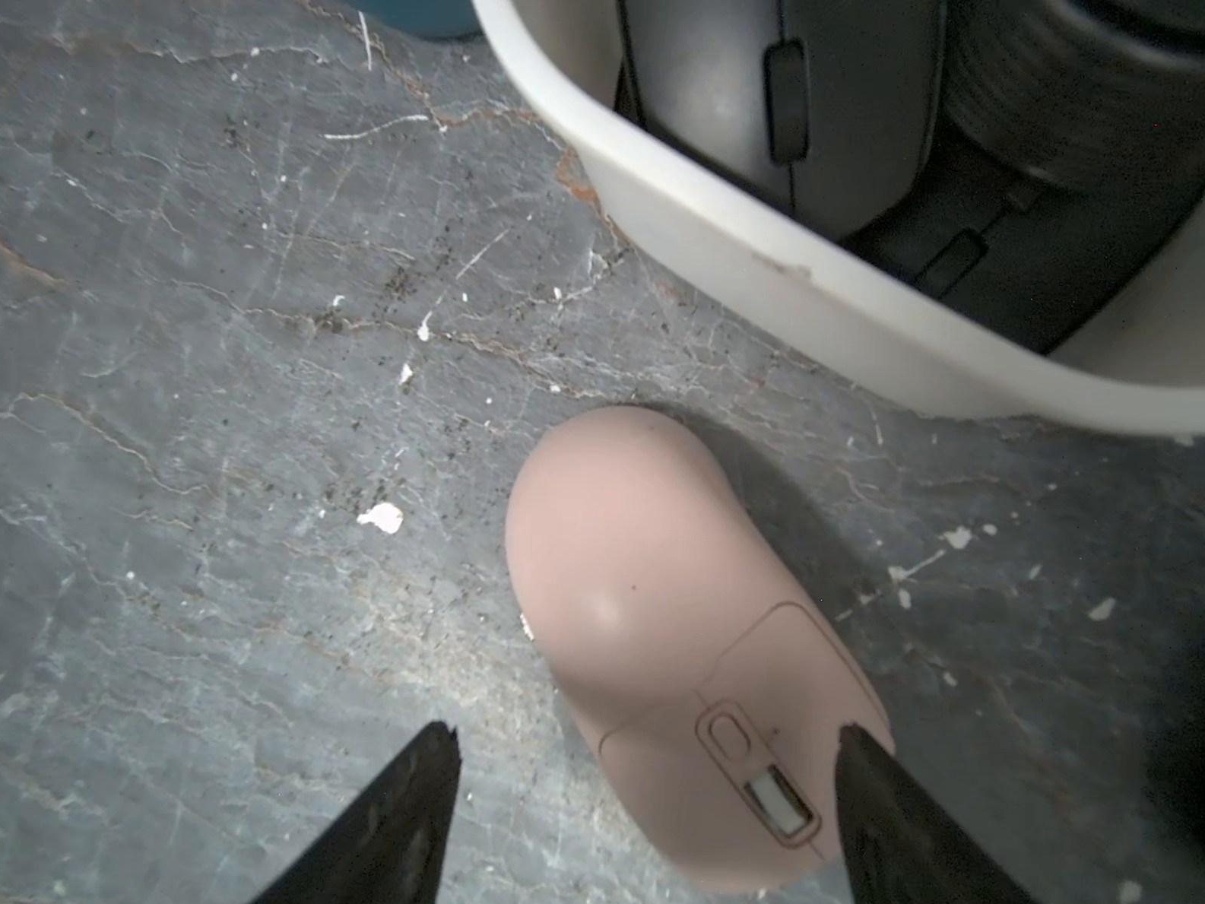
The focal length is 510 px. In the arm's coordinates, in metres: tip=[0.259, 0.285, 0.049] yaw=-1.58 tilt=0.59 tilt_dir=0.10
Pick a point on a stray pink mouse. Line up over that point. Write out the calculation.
Stray pink mouse: pixel (644, 615)
Where the gripper would land: (656, 733)
Gap right in the image ≈ -0.002 m
Gap up in the image ≈ 0.021 m
Image right, in the arm's axes = (cos(yaw), sin(yaw)) = (cos(-1.58), sin(-1.58)) = (-0.009, -1.000)
Image up, in the arm's axes = (-sin(yaw), cos(yaw)) = (1.000, -0.009)
Move = gap right × image right + gap up × image up = -0.002 × (-0.009, -1.000) + 0.021 × (1.000, -0.009) = (0.021, 0.002) m
Target = tip + move = (0.259, 0.285) + (0.021, 0.002) = (0.280, 0.287) m
Length of the move = √(0.021² + 0.002²) = 0.021 m
Lined up already (within 0.02 m)? 0.021 ≥ 0.02, so no
